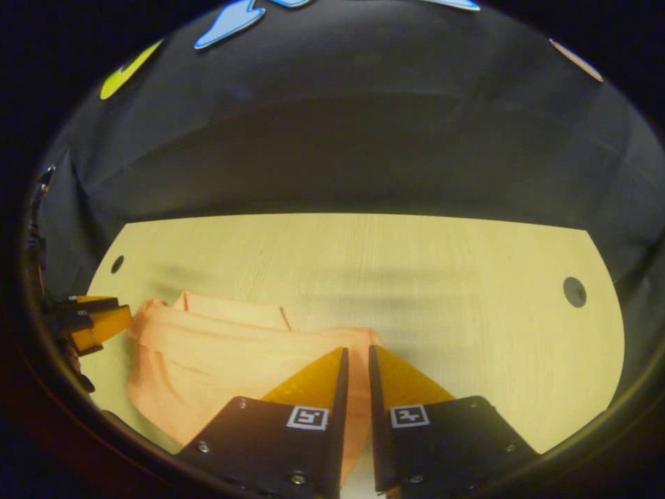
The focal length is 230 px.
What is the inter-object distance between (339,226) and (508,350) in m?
0.290

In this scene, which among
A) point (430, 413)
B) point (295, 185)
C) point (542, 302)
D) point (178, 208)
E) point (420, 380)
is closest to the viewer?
point (430, 413)

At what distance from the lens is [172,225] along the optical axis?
1.418ft

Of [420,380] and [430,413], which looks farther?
[420,380]

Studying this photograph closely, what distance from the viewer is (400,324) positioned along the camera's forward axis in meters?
0.206

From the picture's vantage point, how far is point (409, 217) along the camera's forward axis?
0.320 metres

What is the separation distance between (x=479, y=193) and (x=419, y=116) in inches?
6.08

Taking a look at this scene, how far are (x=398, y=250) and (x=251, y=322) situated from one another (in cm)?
20.5

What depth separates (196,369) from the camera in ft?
0.589

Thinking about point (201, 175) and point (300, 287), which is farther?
point (201, 175)

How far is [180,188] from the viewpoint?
14.41 inches

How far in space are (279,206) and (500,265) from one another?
357 millimetres

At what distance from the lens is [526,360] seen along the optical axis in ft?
0.443

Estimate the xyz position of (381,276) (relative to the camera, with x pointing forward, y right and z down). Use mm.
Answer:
(253, 57, 36)

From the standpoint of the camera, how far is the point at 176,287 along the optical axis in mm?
289

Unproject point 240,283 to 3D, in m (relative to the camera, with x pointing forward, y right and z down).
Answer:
(0.278, -0.125, 0.050)

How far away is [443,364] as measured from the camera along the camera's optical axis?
0.165 metres

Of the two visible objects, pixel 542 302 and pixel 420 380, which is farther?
pixel 542 302

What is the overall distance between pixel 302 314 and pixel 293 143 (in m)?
0.244

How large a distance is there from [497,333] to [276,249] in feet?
1.011

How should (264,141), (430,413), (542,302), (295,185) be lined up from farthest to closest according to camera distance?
(295,185)
(264,141)
(542,302)
(430,413)

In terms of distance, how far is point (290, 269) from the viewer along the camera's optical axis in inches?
11.09

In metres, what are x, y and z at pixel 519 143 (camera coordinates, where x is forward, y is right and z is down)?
(0.176, 0.235, -0.161)
